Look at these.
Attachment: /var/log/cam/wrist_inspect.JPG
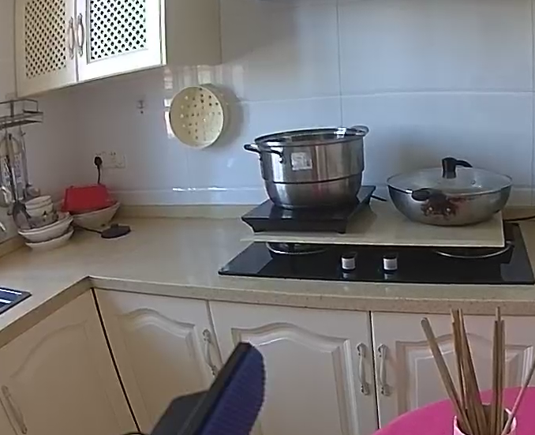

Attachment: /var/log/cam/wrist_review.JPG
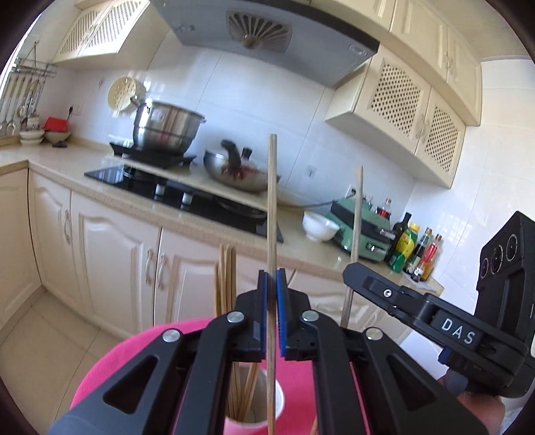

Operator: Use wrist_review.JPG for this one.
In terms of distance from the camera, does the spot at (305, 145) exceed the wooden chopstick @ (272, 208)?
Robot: yep
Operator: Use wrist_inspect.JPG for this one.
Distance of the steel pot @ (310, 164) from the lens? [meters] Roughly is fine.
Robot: 1.2
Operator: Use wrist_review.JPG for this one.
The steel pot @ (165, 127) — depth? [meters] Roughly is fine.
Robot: 0.6
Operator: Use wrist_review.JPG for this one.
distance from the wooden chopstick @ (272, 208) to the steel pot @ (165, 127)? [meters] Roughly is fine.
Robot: 0.7
